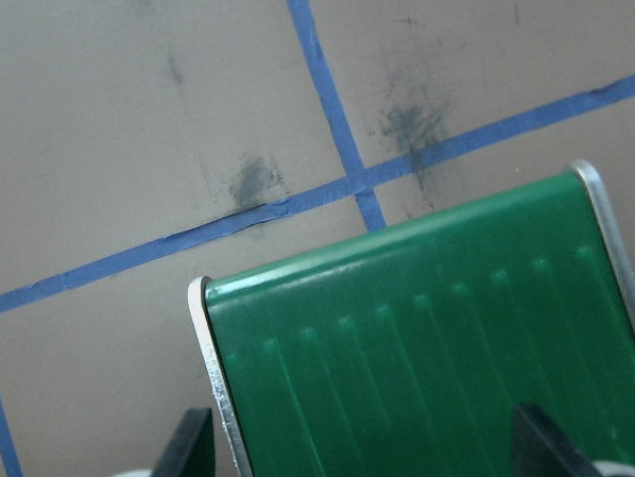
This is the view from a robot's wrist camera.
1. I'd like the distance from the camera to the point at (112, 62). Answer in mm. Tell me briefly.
Measured from the camera, the point at (112, 62) is 276 mm away.
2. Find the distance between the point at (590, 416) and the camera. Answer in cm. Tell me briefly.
The point at (590, 416) lies at roughly 17.6 cm from the camera.
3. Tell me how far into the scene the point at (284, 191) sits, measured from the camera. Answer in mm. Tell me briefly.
From where the picture was taken, the point at (284, 191) is about 262 mm away.
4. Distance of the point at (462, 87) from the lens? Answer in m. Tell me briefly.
The distance from the camera to the point at (462, 87) is 0.251 m.
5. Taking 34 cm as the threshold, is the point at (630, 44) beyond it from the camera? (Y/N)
N
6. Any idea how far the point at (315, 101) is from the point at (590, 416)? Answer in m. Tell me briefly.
The estimated distance from the point at (590, 416) to the point at (315, 101) is 0.190 m.
